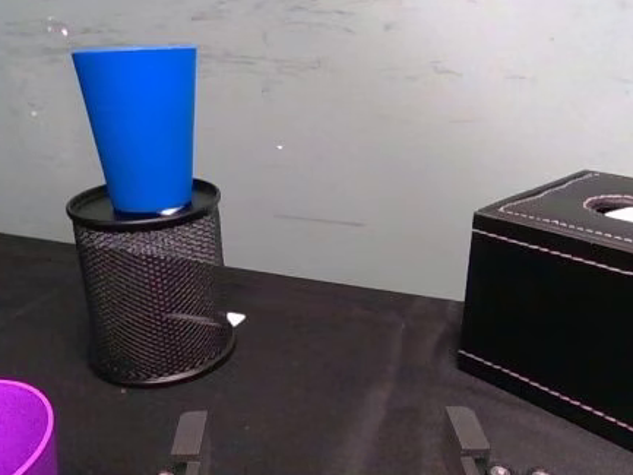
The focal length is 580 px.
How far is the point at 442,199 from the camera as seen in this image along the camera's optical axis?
666 mm

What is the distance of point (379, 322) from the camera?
1.262ft

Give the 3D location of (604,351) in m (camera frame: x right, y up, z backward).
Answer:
(0.131, -0.052, -0.269)

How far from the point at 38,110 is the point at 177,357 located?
680mm

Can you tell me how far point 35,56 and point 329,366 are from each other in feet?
2.351

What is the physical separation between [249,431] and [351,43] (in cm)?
48.2

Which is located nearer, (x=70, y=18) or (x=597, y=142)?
(x=597, y=142)

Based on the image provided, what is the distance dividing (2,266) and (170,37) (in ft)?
1.250

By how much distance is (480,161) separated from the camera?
63.6 centimetres

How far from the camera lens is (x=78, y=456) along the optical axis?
264mm

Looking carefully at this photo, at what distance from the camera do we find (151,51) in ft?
0.873

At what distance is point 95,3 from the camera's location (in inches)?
29.31

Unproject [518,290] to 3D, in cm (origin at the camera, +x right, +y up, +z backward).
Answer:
(10.1, -2.6, -29.3)

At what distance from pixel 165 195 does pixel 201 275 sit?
0.155 feet

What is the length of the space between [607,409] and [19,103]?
0.874 meters

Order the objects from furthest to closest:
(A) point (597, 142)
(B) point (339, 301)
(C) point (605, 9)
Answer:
(A) point (597, 142) → (C) point (605, 9) → (B) point (339, 301)

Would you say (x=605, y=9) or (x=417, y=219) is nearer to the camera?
(x=605, y=9)

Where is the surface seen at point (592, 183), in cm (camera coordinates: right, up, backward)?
(16.7, 3.3, -35.7)

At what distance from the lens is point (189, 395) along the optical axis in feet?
1.014

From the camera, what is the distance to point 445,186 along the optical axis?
26.00 inches

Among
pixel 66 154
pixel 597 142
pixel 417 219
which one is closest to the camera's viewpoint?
pixel 597 142

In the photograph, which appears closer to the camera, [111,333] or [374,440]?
[374,440]

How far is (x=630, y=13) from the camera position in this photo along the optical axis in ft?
1.771
